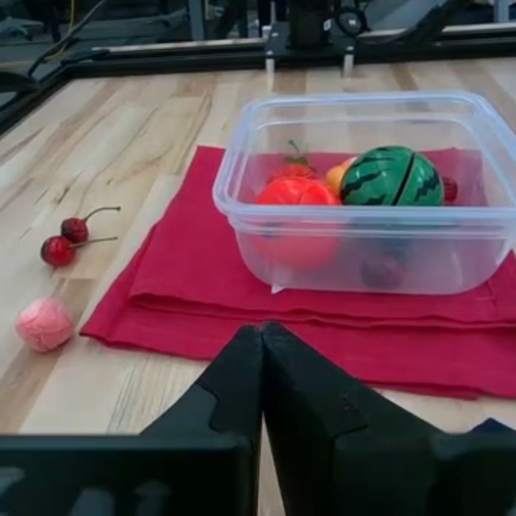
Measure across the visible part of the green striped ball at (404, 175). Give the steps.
Real span ≈ 5.6 cm
Edge pixels: (343, 175), (440, 175)
Apparent span = 440 - 343 = 97 px
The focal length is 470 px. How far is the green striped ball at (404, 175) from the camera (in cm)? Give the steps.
Depth = focal length × real span / apparent span = 470 × 5.6 / 97 = 27.1 cm
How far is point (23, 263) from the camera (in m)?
0.343
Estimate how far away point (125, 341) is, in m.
0.264
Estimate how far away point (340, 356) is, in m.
0.243
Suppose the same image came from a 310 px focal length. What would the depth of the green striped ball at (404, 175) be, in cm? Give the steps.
Depth = focal length × real span / apparent span = 310 × 5.6 / 97 = 17.9 cm
